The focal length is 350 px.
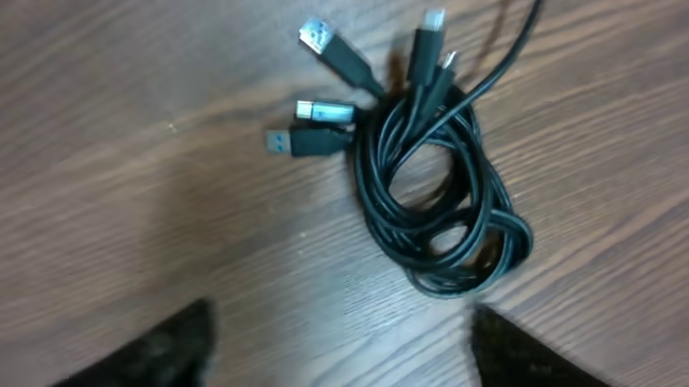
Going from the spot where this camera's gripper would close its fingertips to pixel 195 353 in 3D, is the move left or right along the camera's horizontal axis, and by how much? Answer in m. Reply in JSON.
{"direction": "left", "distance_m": 0.036}

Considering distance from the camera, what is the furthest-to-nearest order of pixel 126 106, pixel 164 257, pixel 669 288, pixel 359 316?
pixel 669 288 → pixel 359 316 → pixel 164 257 → pixel 126 106

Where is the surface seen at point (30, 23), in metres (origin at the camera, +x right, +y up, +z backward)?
(-0.143, 0.078, -0.158)

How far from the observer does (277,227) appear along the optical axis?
7.68 inches

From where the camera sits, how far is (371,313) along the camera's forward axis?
21.6 cm

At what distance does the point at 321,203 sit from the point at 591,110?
0.547ft

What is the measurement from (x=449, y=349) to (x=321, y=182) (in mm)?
142

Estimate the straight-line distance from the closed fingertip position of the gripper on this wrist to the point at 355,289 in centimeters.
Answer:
11.8

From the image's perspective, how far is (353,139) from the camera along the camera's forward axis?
181mm

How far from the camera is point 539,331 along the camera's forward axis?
236 millimetres

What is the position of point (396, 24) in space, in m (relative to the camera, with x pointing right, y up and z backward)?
(0.026, 0.087, -0.178)

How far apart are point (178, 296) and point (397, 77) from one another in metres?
0.171

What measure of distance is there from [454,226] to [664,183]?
15.0 cm

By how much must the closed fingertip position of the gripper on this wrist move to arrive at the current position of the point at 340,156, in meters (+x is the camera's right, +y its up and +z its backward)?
(-0.002, 0.054, -0.095)

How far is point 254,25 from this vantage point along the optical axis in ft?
0.556

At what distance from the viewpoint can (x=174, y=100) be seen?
0.173 m

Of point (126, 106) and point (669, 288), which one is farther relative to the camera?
point (669, 288)

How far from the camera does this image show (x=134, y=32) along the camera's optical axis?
16.4 cm

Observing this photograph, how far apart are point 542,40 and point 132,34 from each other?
0.209 m

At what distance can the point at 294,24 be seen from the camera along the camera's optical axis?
17.2 cm

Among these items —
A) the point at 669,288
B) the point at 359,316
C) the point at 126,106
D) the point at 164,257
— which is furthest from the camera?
the point at 669,288

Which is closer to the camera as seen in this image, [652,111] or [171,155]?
[171,155]

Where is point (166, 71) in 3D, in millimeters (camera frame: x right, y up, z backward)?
(-87, 60, -169)

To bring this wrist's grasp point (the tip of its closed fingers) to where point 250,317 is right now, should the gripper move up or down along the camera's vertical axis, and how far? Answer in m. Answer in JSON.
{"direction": "down", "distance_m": 0.040}

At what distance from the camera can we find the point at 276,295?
205 mm

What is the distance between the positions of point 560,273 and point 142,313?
258mm
